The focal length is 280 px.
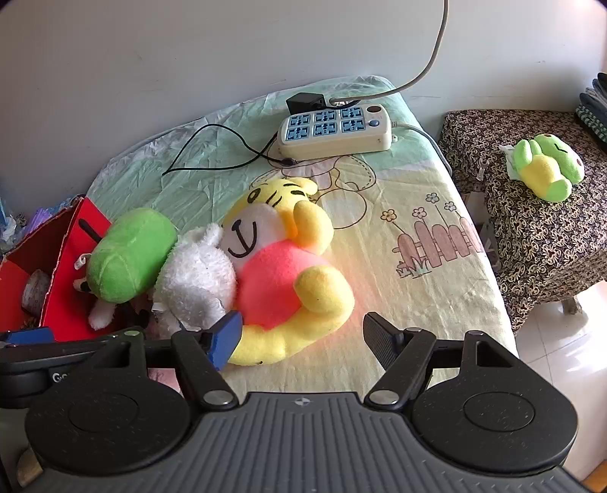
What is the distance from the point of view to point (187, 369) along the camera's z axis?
0.219 feet

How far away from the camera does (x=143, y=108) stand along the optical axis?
0.544 metres

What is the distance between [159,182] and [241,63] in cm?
30.0

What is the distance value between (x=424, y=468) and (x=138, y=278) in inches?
9.25

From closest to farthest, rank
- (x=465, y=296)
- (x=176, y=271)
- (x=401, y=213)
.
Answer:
(x=176, y=271) < (x=465, y=296) < (x=401, y=213)

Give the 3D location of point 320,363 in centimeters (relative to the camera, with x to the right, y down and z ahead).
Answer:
(1.5, 10.6, 23.9)

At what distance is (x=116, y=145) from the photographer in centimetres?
60.9

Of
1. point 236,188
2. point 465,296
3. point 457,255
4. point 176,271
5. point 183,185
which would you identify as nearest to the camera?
point 176,271

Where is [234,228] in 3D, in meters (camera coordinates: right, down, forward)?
(-0.064, -0.016, 0.256)

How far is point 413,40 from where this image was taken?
1.509 feet

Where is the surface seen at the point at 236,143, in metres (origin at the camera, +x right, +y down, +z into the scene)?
(-0.122, -0.186, 0.481)

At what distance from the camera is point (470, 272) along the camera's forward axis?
25.0 centimetres

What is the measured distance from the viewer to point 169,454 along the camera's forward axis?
0.121 feet

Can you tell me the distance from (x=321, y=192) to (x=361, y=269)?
0.125 metres

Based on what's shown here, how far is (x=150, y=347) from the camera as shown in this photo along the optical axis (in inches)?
3.20

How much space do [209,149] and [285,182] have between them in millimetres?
301

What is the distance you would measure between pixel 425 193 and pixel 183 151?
46.2 cm

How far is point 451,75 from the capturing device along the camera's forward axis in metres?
0.519

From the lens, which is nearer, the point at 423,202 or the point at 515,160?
the point at 423,202

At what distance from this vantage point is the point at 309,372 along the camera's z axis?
0.777ft

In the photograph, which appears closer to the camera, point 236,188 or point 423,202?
point 423,202

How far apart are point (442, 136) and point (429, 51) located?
234mm

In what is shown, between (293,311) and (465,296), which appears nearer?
(293,311)
